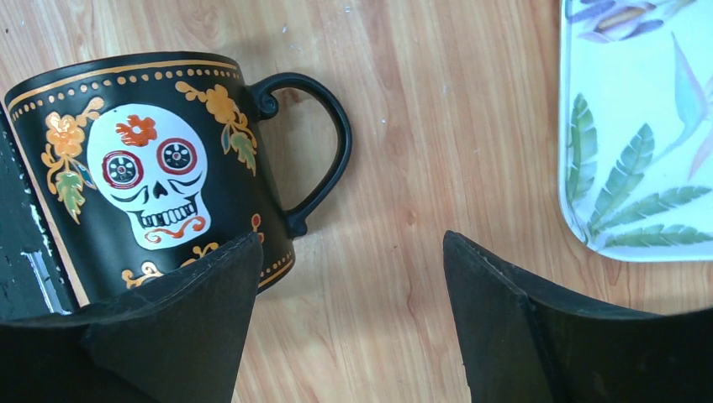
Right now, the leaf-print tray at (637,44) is 20 centimetres from the gripper tips.
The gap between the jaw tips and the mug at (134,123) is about 9 centimetres.
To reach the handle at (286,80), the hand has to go left.
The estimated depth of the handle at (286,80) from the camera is 21 centimetres.
